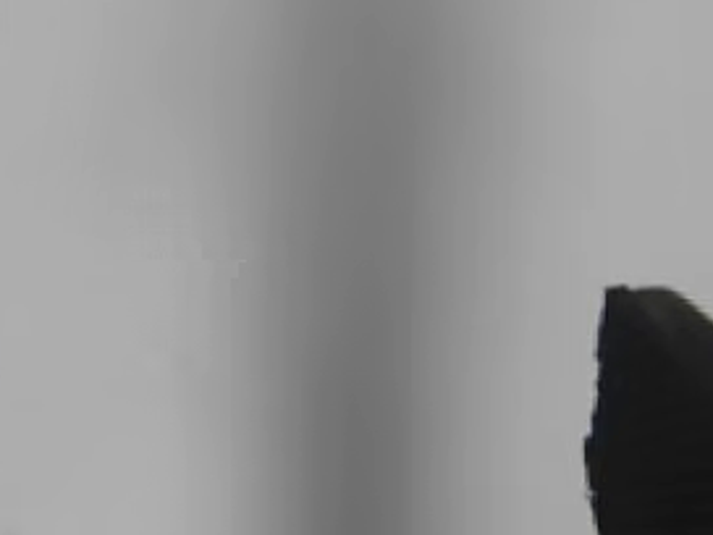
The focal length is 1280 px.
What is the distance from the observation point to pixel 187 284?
1.312 ft

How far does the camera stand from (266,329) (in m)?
0.403

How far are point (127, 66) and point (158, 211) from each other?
0.046 metres

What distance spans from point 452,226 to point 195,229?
3.17 inches

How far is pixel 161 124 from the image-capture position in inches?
15.61

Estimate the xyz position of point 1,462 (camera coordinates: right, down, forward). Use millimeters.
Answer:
(-108, 59, 398)

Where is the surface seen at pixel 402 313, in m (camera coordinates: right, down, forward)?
(0.014, 0.014, 0.406)

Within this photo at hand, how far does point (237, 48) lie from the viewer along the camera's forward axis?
0.397 m

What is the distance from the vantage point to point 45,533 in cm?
40.0

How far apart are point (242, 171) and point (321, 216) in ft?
0.093

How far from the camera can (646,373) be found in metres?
0.109

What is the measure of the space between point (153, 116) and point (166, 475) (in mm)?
110

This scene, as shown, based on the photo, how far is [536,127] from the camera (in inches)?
16.00

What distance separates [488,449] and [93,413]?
123 millimetres

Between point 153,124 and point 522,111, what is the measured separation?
11.6 cm

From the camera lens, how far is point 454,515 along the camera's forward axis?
1.348 ft

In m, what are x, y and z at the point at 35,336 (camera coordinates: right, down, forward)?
(-0.099, 0.021, 0.397)

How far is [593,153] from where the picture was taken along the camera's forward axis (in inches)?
16.08
